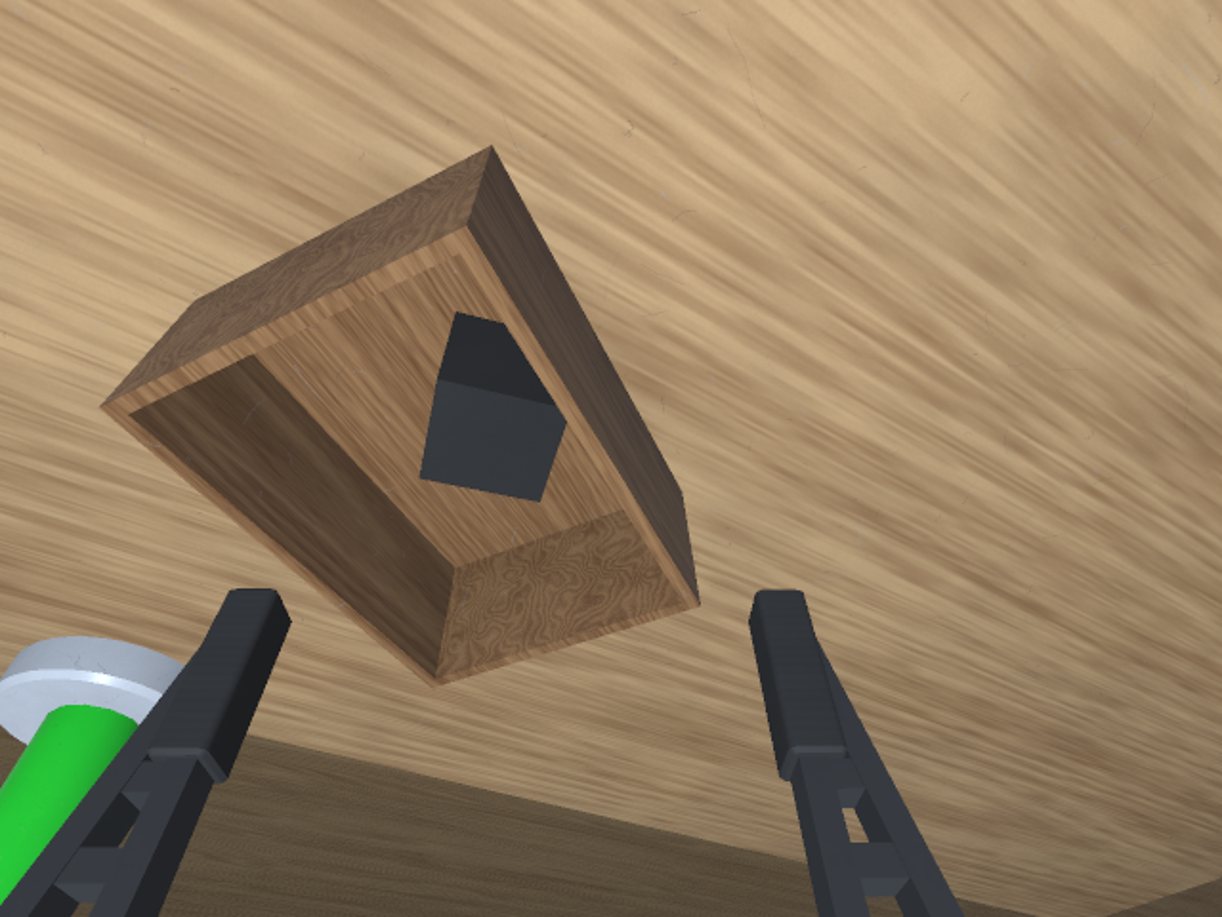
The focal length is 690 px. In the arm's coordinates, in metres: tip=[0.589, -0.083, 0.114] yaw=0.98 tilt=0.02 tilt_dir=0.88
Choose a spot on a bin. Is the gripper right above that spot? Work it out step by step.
Bin: at (359, 430)
Going straight down, the gripper lands at: (552, 213)
Offset right in the picture: about -0.070 m
Offset up in the picture: about -0.076 m
Picture right, in the arm's axes = (cos(yaw), sin(yaw)) = (cos(0.98), sin(0.98)) = (0.557, 0.830)
Picture up, in the arm's axes = (-sin(yaw), cos(yaw)) = (-0.830, 0.557)
Move = offset right * picture right + offset up * picture up = -0.070 * (0.557, 0.830) + (-0.076) * (-0.830, 0.557) = (0.024, -0.100) m
New position = tip + move = (0.589, -0.083) + (0.024, -0.100) = (0.613, -0.183) m
Length of the move = sqrt(0.024^2 + (-0.100)^2) = 0.103 m
Lined up (within 0.02 m)? 0.103 >= 0.02, so no
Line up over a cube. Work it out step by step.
Cube: at (489, 415)
Going straight down, the gripper lands at: (552, 213)
Offset right in the picture: about -0.018 m
Offset up in the picture: about -0.042 m
Picture right, in the arm's axes = (cos(yaw), sin(yaw)) = (cos(0.98), sin(0.98)) = (0.557, 0.830)
Picture up, in the arm's axes = (-sin(yaw), cos(yaw)) = (-0.830, 0.557)
Move = offset right * picture right + offset up * picture up = -0.018 * (0.557, 0.830) + (-0.042) * (-0.830, 0.557) = (0.025, -0.038) m
New position = tip + move = (0.589, -0.083) + (0.025, -0.038) = (0.614, -0.121) m
Length of the move = sqrt(0.025^2 + (-0.038)^2) = 0.045 m
Lined up before the move (within 0.02 m)? 0.045 >= 0.02, so no
